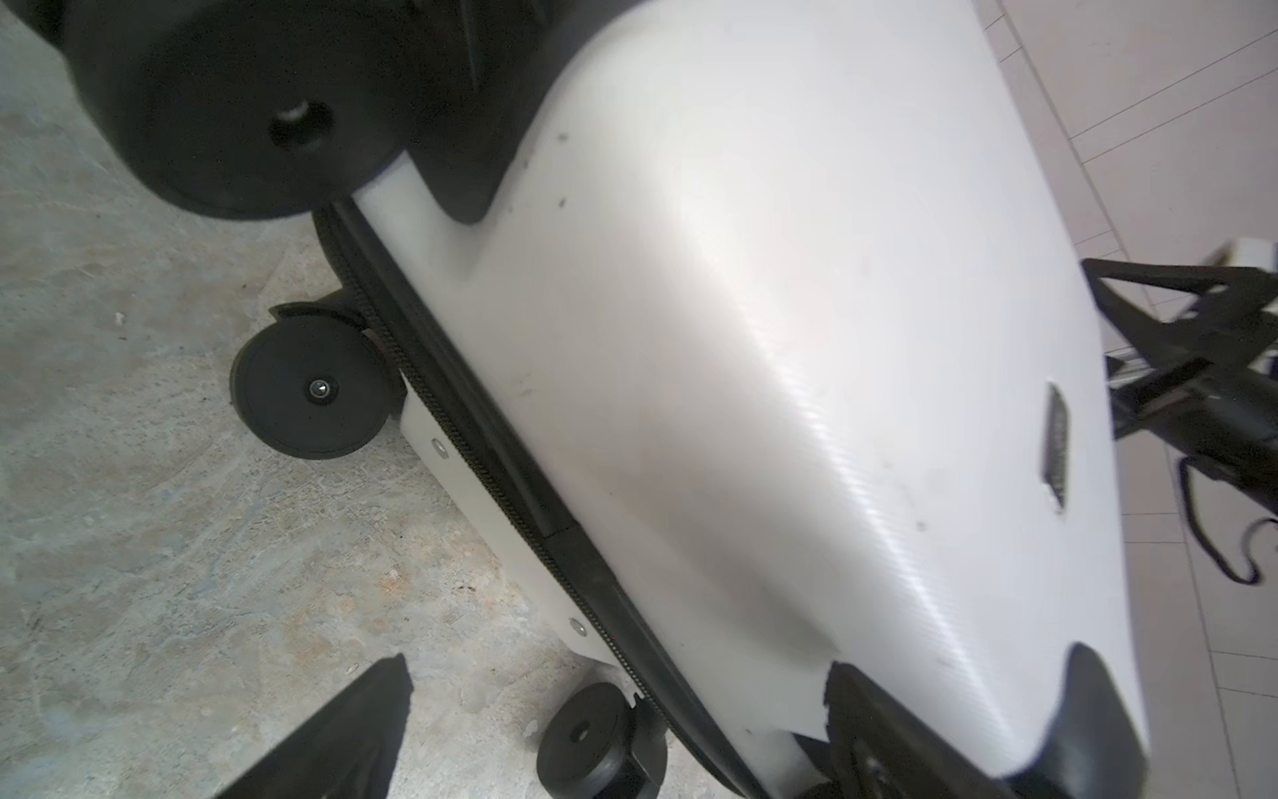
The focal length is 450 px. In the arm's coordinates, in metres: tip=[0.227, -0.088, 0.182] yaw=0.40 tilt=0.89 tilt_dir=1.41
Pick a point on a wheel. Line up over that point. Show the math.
Wheel: pixel (313, 378)
Going straight down, the gripper lands at: (427, 602)
Offset right in the picture ≈ -0.064 m
Offset up in the picture ≈ 0.091 m
Picture right, in the arm's axes = (cos(yaw), sin(yaw)) = (cos(0.40), sin(0.40)) = (0.921, 0.389)
Picture up, in the arm's axes = (-sin(yaw), cos(yaw)) = (-0.389, 0.921)
Move = offset right × picture right + offset up × picture up = -0.064 × (0.921, 0.389) + 0.091 × (-0.389, 0.921) = (-0.094, 0.059) m
Goal = tip + move = (0.227, -0.088) + (-0.094, 0.059) = (0.133, -0.029) m
Length of the move = √((-0.094)² + 0.059²) = 0.111 m
Lined up already (within 0.02 m)? 0.111 ≥ 0.02, so no
